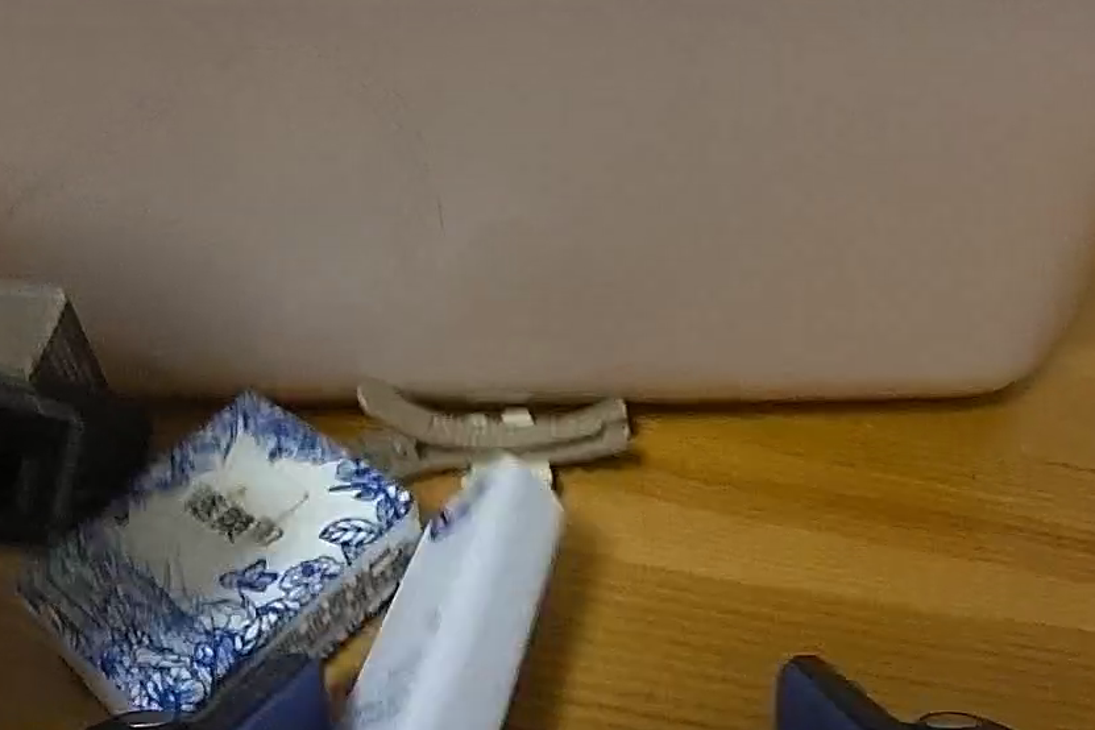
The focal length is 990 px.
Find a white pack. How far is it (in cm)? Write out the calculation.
Pixel: (453, 641)
Opposite edges: (382, 621), (520, 675)
Apparent size = sqrt((520 - 382)^2 + (675 - 621)^2) = 148 px
Actual size ≈ 2.1 cm
Distance = focal length * actual size / apparent size = 990 * 2.1 / 148 = 14.0 cm
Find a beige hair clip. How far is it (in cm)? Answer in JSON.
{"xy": [501, 426], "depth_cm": 20.2}
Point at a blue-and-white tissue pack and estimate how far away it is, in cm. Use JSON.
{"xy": [220, 551], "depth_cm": 16.1}
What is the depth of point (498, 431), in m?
0.20
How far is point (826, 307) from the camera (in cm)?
19.0
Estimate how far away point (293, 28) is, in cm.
13.9
